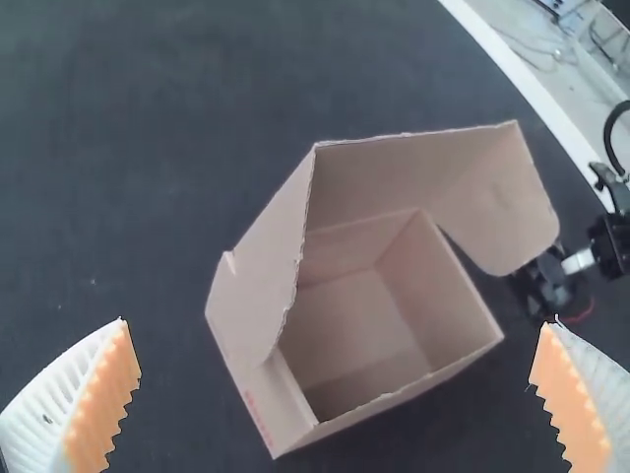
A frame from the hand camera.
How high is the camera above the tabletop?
14.7 inches
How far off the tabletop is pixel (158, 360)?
0.0 inches
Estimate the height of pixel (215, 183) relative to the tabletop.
0.0 inches
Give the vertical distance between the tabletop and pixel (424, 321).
1.0 inches
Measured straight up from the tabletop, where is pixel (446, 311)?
2.2 inches
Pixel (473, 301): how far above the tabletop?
3.5 inches
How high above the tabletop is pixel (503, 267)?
4.4 inches
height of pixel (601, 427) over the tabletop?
12.1 inches
